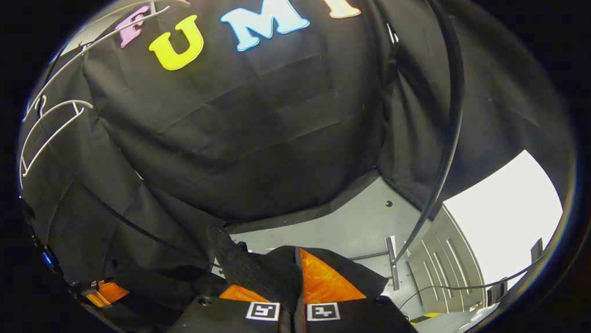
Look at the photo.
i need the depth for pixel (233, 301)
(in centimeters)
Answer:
roughly 6.3 centimeters
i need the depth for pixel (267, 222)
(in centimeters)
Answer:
roughly 124.4 centimeters
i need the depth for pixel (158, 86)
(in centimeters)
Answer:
roughly 66.5 centimeters
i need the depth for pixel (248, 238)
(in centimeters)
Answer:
roughly 118.2 centimeters
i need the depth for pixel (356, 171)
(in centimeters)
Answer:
roughly 113.4 centimeters
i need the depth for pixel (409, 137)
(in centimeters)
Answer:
roughly 89.0 centimeters
